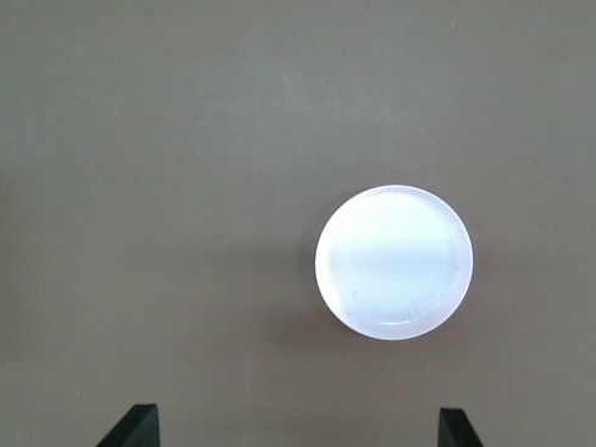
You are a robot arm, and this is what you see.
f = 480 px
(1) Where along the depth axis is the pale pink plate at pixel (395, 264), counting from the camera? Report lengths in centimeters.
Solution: The depth is 57.0 cm.
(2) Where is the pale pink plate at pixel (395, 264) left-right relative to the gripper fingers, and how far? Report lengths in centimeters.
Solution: My estimate is 8.8 cm right.
